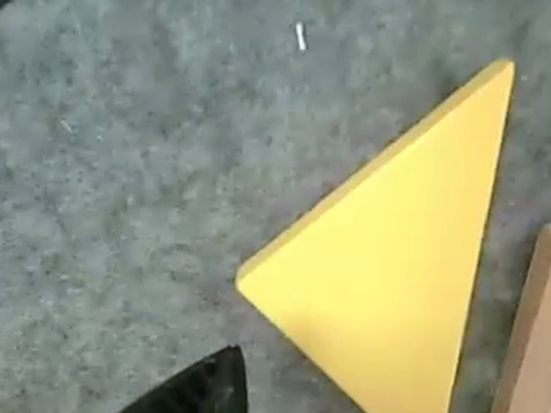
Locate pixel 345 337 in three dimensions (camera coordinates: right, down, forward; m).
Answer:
(0.016, 0.031, 0.164)

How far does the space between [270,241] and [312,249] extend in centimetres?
1.0

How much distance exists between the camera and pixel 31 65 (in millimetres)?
143

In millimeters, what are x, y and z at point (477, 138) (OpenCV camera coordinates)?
(42, -14, 147)

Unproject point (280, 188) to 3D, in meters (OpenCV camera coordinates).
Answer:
(0.001, -0.004, 0.154)

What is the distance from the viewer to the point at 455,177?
150 millimetres

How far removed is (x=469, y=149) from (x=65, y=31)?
0.277 feet

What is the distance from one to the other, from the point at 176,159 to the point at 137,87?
0.055 feet

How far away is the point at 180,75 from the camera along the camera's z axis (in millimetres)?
145

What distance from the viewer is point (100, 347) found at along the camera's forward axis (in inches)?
6.62

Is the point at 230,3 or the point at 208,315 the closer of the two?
the point at 230,3

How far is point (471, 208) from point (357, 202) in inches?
0.97

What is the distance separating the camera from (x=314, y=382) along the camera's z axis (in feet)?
0.57

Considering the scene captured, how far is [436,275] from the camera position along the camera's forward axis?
15.9 cm

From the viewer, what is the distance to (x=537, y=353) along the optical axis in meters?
0.16

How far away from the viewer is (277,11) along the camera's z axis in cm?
14.0

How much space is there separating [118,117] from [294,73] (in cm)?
3.7

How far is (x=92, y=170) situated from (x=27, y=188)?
0.01m

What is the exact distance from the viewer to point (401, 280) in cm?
15.9
